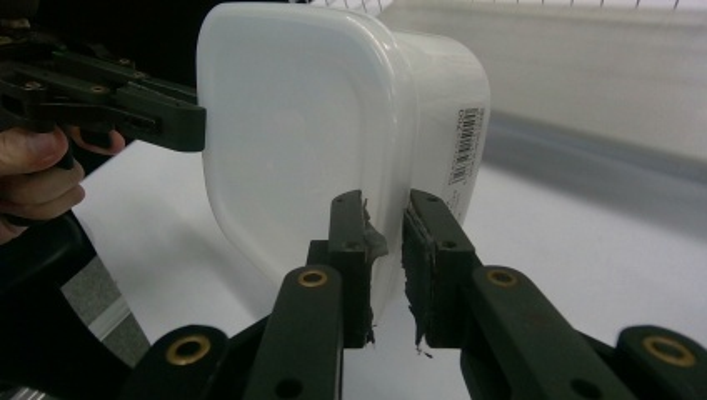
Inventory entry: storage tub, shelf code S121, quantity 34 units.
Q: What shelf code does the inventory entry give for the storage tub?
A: The shelf code for the storage tub is S121.
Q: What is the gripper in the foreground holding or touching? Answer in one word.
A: Container
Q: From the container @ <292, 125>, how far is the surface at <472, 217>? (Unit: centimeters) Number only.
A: 15.3
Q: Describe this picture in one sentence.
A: A white plastic container with a barcode label is tipped on its side over a white surface, with black gripper jaws at its edge and a hand working another black gripper on the left.
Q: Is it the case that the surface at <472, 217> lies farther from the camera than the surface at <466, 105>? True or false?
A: True
